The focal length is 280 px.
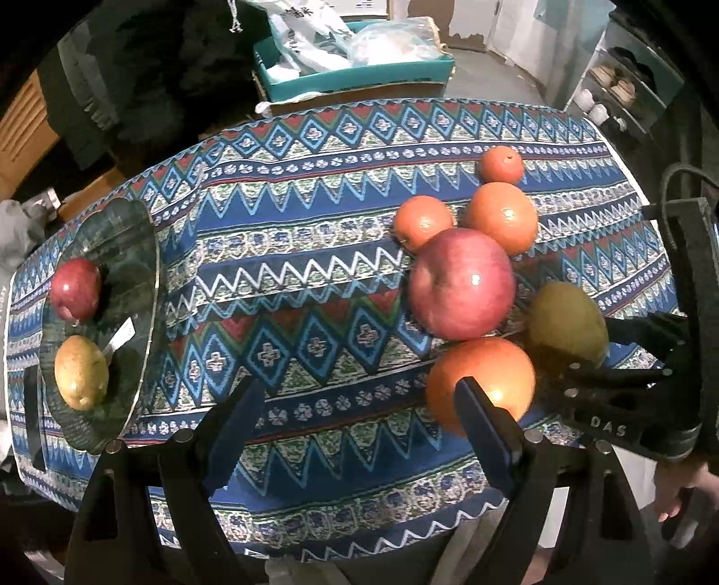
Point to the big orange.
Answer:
(481, 383)

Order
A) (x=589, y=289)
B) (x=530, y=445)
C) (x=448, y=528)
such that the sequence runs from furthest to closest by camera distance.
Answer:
(x=589, y=289) → (x=448, y=528) → (x=530, y=445)

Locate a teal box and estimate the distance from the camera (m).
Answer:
(354, 76), 0.345 m

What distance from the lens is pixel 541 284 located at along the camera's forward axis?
0.714 feet

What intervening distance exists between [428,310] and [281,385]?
0.10 metres

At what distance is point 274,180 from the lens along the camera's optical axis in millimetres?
227

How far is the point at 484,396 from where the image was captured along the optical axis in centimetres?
9.1

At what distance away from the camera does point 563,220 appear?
9.45 inches

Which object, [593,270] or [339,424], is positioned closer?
[339,424]

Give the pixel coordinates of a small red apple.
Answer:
[76, 288]

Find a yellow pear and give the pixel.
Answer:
(81, 371)

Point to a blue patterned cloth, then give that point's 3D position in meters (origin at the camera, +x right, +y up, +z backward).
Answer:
[314,251], at (-0.034, 0.040, -0.210)

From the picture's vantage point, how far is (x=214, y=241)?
0.19m

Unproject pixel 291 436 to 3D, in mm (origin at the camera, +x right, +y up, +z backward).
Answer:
(-43, -86, -160)

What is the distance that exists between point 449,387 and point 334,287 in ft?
0.36

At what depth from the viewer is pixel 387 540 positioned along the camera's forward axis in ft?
0.43

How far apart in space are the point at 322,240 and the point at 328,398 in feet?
0.39

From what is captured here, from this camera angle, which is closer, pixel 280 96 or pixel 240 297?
pixel 240 297

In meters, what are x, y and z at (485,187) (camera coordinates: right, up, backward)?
(0.104, 0.095, -0.194)

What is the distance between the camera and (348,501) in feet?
0.48

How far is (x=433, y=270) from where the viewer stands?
0.523 ft

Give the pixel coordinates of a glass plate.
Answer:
[134,234]

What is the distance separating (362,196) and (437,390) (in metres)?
0.17
